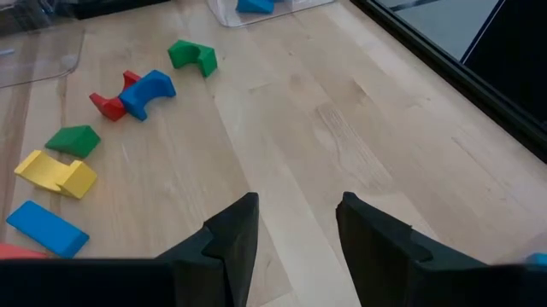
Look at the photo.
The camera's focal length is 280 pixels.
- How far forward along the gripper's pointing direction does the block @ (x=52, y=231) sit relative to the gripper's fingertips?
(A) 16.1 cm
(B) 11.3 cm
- (B)
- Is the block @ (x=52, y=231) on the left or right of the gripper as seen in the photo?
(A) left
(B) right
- (A)
